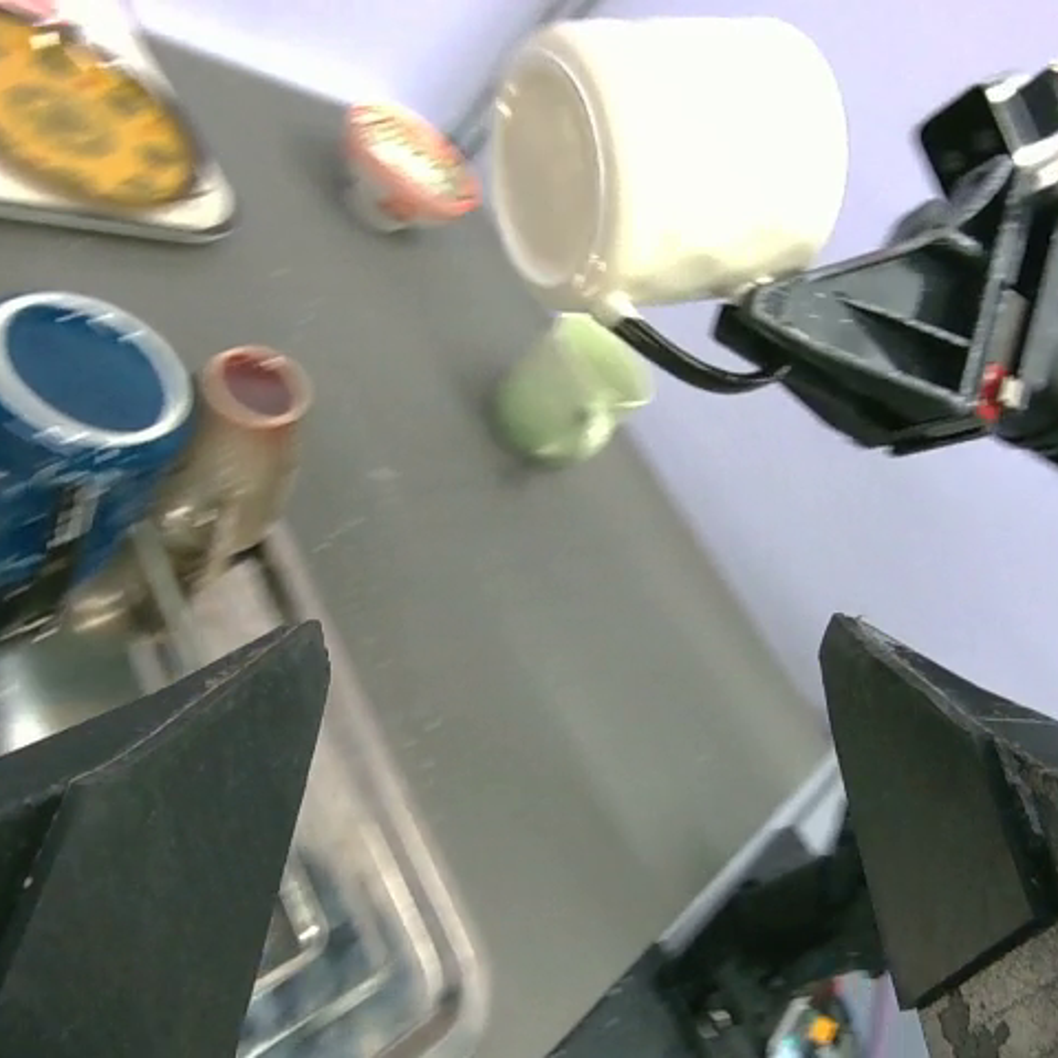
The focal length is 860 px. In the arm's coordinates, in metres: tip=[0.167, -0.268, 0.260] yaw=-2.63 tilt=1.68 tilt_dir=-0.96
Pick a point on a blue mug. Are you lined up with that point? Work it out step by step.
Blue mug: pixel (65, 406)
Where the gripper would land, going straight down: (70, 1022)
Gap right in the image ≈ -0.101 m
Gap up in the image ≈ 0.152 m
Image right, in the arm's axes = (cos(yaw), sin(yaw)) = (cos(-2.63), sin(-2.63)) = (-0.872, -0.490)
Image up, in the arm's axes = (-sin(yaw), cos(yaw)) = (0.490, -0.872)
Move = gap right × image right + gap up × image up = -0.101 × (-0.872, -0.490) + 0.152 × (0.490, -0.872) = (0.163, -0.083) m
New position = tip + move = (0.167, -0.268) + (0.163, -0.083) = (0.330, -0.351) m
Distance to move = √(0.163² + (-0.083)²) = 0.183 m
Lined up (within 0.02 m)? 0.183 ≥ 0.02, so no
